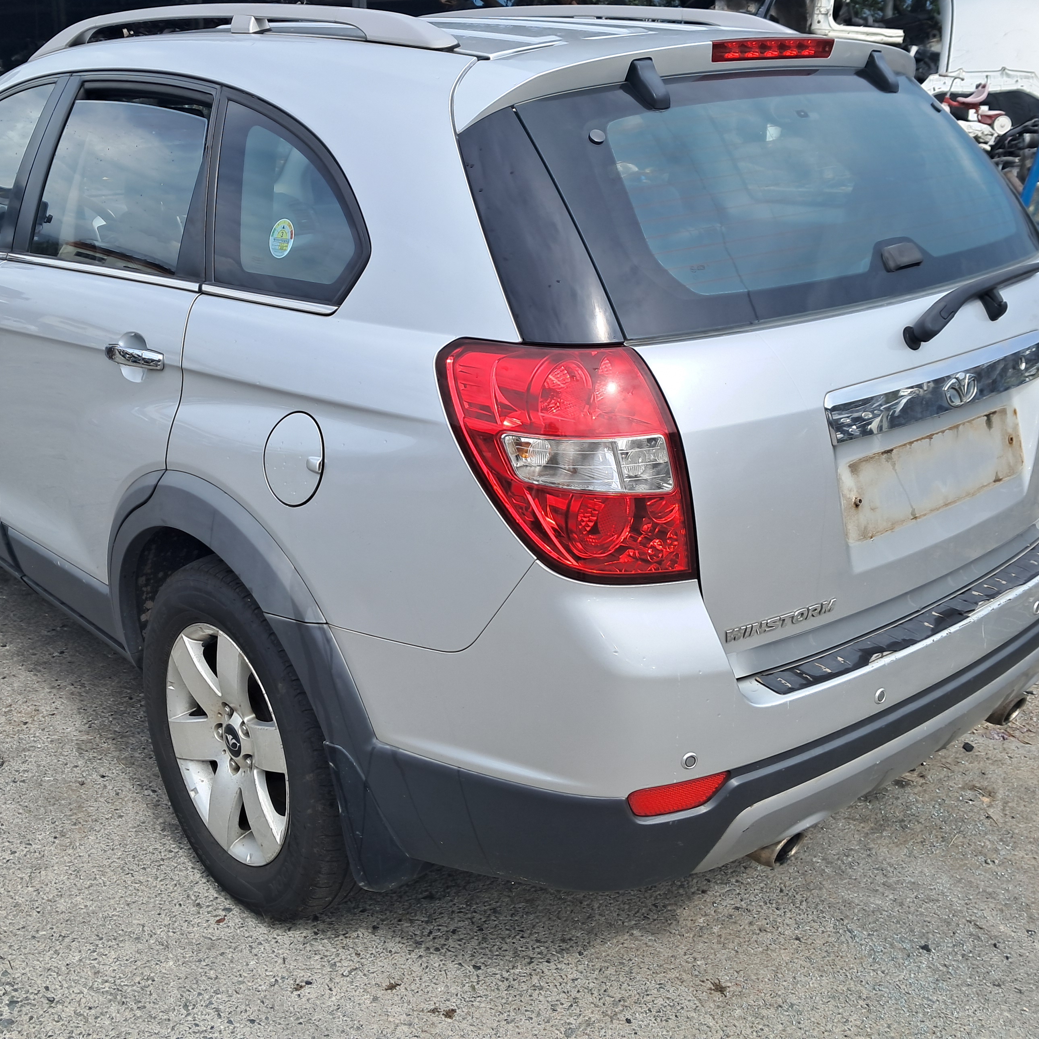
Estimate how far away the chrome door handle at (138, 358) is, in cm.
230.5
